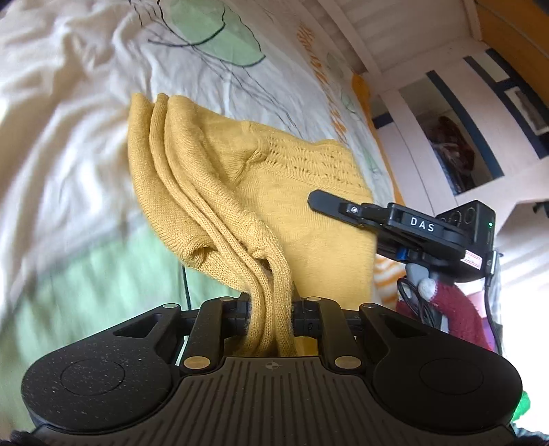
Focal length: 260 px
yellow knit pixel: x=275, y=178
